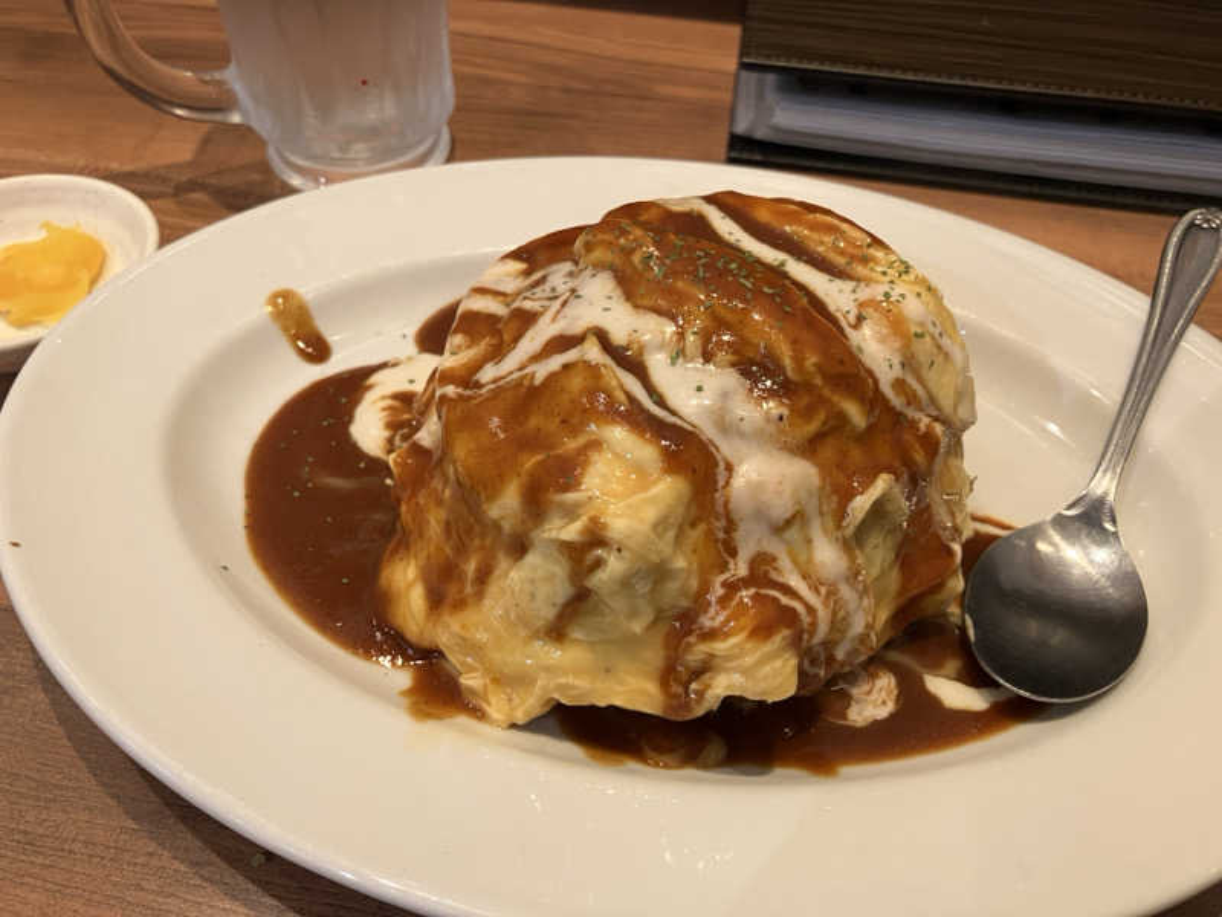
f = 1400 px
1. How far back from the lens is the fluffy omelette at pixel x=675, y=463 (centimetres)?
Its depth is about 29.5 centimetres.
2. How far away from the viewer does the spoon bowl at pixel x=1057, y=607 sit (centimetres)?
It's 32.8 centimetres away.
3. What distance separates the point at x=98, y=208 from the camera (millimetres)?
Roughly 423 millimetres from the viewpoint.
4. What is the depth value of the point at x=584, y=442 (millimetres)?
Approximately 296 millimetres.
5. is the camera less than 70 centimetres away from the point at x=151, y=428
Yes.
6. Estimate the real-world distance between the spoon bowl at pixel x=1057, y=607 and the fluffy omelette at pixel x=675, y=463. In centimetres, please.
Roughly 10.3 centimetres.
